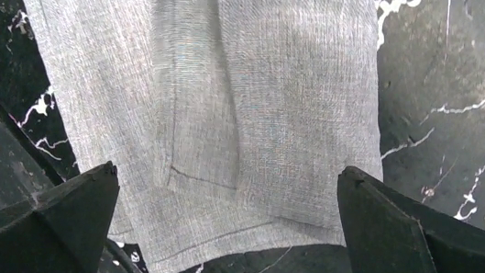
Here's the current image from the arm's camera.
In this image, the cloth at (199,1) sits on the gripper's left.
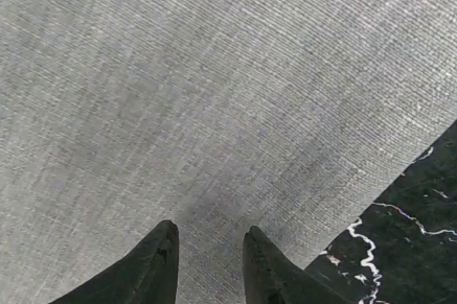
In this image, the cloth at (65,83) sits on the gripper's left.
